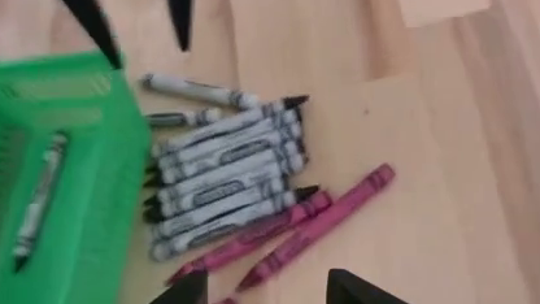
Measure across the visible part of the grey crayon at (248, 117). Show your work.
Physical size: about 8.9 cm
Opposite edges: (152, 152), (306, 97)
Size in pixels = sqrt((306 - 152)^2 + (152 - 97)^2) = 164 px
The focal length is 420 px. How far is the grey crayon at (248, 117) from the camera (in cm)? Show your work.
Distance from the camera = focal length * physical size / size in pixels = 420 * 8.9 / 164 = 22.8 cm
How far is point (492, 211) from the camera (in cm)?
18.2
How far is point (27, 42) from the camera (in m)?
0.311
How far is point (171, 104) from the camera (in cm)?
25.1
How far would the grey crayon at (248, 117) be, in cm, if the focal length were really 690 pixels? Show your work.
Distance from the camera = focal length * physical size / size in pixels = 690 * 8.9 / 164 = 37.4 cm
